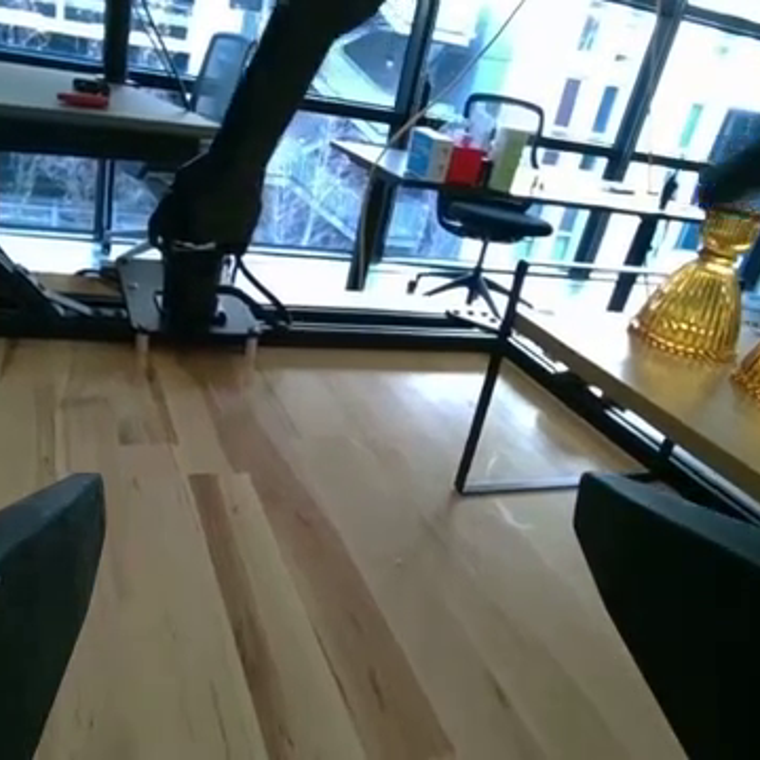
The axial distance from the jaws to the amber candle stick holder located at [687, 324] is 32.9 cm.
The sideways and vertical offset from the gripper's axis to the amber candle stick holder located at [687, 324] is 24.6 cm right and 6.3 cm down.
